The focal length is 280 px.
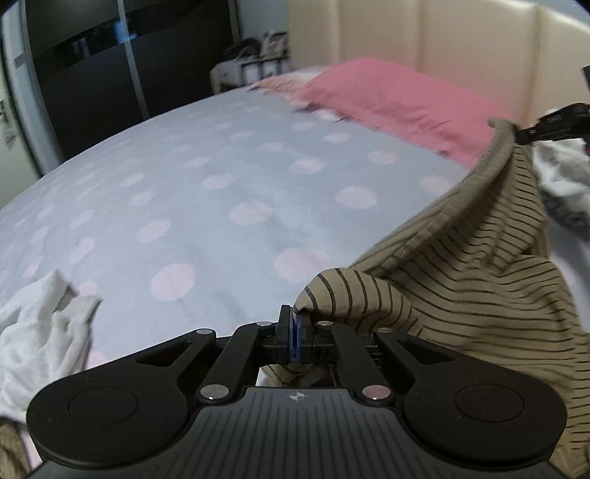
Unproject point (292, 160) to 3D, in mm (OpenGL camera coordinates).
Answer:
(-10, 192, -591)

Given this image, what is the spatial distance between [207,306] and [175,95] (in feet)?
7.068

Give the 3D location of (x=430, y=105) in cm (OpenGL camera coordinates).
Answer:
(36.4, 38.9, -62.2)

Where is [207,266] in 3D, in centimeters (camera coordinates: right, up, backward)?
(-12.7, -2.9, -37.3)

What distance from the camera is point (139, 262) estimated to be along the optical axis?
1.276ft

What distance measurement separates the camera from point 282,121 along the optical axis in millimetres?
793

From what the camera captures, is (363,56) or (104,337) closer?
(104,337)

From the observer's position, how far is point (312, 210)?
1.475 feet

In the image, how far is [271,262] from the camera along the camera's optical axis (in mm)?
373

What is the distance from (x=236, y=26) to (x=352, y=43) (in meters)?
1.400

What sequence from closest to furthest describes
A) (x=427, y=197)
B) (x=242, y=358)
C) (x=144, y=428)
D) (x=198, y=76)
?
1. (x=144, y=428)
2. (x=242, y=358)
3. (x=427, y=197)
4. (x=198, y=76)

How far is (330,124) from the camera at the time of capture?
2.461 feet

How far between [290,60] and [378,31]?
0.734 m

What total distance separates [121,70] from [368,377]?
7.750ft

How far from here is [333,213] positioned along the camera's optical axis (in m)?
0.441

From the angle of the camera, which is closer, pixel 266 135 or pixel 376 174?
pixel 376 174

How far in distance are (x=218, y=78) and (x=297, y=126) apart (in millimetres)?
1427

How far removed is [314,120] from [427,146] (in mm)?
355

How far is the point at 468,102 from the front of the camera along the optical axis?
1.944 feet

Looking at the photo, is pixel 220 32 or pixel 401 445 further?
pixel 220 32

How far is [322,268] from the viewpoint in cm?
35.9

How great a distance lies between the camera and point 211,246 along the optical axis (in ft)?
1.323

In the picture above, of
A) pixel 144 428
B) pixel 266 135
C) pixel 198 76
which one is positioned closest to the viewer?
pixel 144 428
